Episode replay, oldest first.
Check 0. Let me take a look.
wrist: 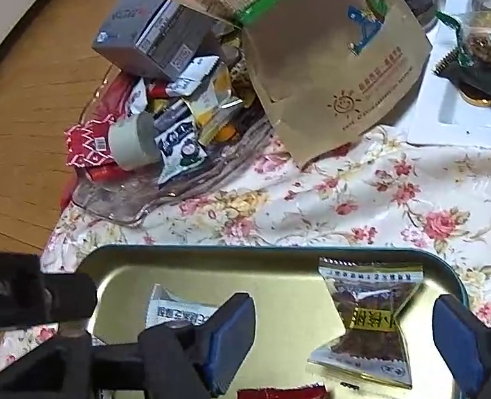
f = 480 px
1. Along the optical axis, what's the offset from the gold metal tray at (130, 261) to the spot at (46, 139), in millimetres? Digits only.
808
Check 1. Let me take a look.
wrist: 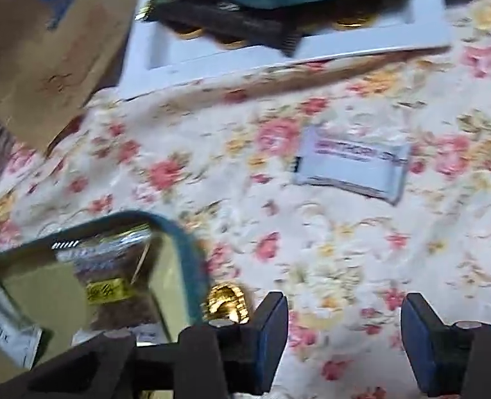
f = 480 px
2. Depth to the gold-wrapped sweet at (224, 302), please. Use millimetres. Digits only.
258
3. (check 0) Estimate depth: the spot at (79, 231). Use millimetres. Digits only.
425
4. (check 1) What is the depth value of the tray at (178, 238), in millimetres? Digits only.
263
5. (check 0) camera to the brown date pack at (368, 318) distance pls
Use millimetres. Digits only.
255
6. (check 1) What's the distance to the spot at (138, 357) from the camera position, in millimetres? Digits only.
90
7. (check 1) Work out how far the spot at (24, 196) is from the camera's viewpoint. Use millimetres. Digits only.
327
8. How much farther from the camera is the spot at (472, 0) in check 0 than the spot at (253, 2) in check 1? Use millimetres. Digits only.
73
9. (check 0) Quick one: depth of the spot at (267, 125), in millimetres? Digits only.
384
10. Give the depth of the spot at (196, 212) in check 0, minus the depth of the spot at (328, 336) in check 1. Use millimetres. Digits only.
117
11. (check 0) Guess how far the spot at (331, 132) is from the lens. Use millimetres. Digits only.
350
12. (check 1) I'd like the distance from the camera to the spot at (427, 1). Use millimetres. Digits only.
265
